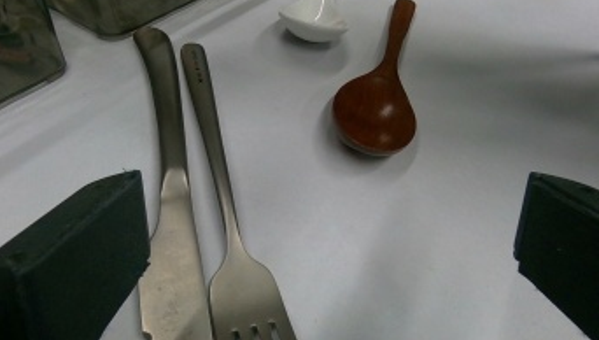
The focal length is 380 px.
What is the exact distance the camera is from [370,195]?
16.6 centimetres

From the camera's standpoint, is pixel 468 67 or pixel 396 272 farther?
pixel 468 67

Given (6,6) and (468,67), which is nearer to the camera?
(6,6)

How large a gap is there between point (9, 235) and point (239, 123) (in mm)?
98

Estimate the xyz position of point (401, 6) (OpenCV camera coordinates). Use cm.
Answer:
(7.5, -12.0, 27.6)

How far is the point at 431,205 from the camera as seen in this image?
0.168 metres

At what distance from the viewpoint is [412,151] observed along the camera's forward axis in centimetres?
18.8

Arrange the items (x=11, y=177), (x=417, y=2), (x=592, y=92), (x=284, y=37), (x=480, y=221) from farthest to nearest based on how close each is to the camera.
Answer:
1. (x=417, y=2)
2. (x=592, y=92)
3. (x=284, y=37)
4. (x=480, y=221)
5. (x=11, y=177)

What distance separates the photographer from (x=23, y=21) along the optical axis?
0.507 ft

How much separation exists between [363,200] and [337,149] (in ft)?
0.097

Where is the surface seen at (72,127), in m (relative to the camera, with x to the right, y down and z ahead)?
(-0.098, -0.019, 0.163)

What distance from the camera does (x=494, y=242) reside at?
0.529ft

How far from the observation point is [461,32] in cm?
27.8

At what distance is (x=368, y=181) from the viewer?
0.561 ft

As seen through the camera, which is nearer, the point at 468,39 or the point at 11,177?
the point at 11,177

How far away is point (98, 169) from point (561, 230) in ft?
0.501

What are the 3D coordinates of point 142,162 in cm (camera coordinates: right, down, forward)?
(-6.5, -0.3, 15.7)

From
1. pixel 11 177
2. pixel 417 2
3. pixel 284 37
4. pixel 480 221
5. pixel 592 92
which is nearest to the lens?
pixel 11 177

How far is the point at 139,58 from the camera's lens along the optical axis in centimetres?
19.9

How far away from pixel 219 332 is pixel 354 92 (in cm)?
12.6

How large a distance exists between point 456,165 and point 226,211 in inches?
4.48

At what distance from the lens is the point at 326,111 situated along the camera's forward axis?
197 mm
